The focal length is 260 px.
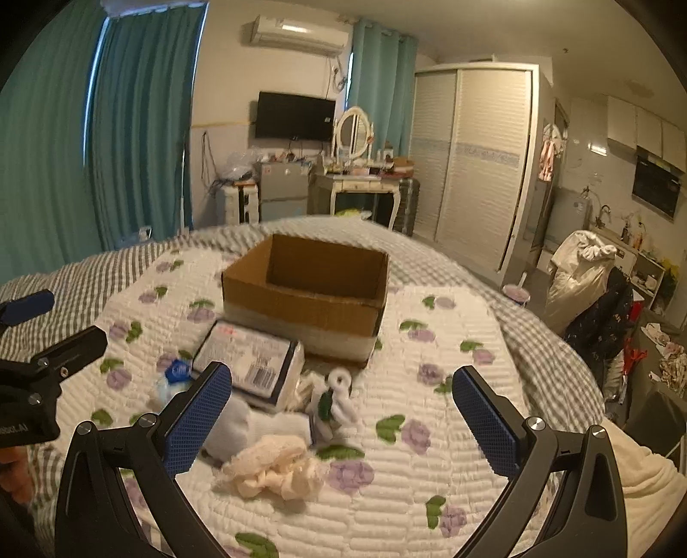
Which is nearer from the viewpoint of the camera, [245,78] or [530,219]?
[245,78]

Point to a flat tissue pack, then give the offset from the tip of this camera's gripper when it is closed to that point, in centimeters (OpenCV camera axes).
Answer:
[249, 365], offset (-10.1, 4.6, 13.3)

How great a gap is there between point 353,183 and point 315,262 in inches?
73.60

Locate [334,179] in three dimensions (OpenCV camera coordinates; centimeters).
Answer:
(-7.4, -89.3, 205.0)

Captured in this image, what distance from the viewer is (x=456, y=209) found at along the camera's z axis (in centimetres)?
234.6

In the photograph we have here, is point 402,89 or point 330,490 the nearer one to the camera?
point 330,490

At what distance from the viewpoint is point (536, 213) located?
6.567 feet

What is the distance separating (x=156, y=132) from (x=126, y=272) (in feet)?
6.139

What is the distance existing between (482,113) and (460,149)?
443 mm

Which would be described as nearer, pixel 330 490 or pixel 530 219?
pixel 330 490

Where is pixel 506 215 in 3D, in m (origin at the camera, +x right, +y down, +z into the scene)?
(1.400, -0.622, 1.909)

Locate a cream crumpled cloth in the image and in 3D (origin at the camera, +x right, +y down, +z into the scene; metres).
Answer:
[275,468], at (-0.057, 0.153, 0.181)

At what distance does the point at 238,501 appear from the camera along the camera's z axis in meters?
0.167

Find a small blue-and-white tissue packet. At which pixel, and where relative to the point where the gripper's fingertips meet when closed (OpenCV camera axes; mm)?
[174,378], offset (-209, 75, 136)

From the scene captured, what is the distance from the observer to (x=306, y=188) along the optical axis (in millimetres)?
2027

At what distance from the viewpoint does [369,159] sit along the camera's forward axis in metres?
2.463

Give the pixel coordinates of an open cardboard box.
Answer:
(309, 292)

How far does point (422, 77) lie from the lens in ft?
7.105

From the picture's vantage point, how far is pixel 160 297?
41.5 cm

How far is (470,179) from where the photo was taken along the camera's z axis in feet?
6.962

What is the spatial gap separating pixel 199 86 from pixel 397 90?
6.557 feet
